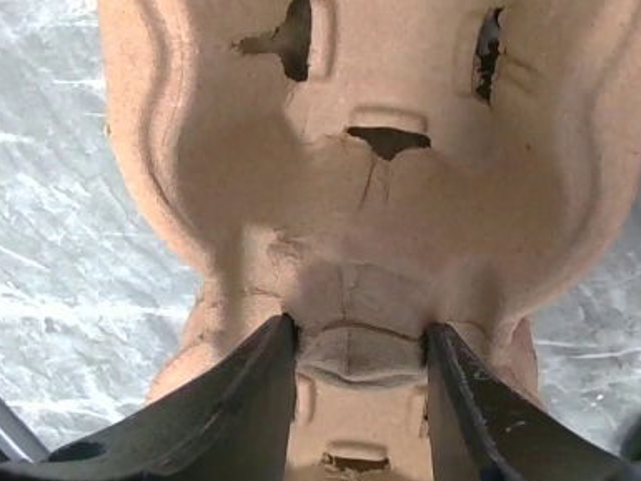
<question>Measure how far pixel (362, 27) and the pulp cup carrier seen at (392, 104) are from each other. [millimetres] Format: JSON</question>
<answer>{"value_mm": 19}</answer>
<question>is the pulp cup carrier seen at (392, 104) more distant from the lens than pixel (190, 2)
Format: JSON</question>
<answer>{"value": true}</answer>
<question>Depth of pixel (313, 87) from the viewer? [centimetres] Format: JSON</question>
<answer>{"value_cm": 16.1}</answer>
